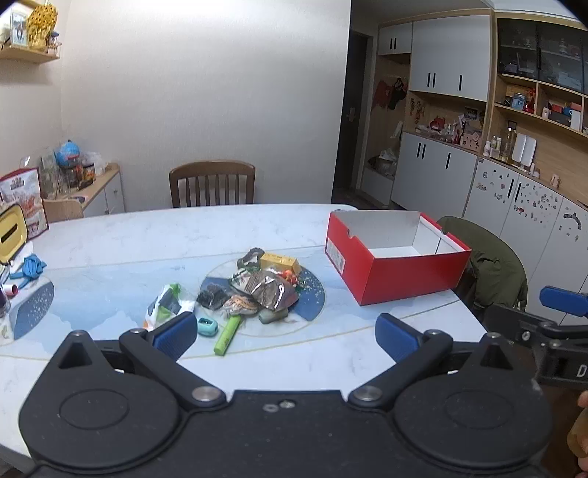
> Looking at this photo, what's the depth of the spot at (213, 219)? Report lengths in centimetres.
78.7 centimetres
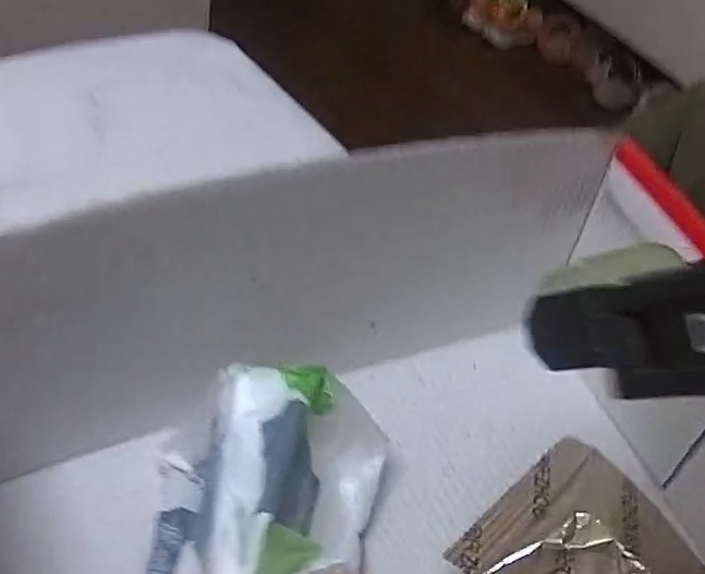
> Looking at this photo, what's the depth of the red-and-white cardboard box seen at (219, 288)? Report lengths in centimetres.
27.2 centimetres
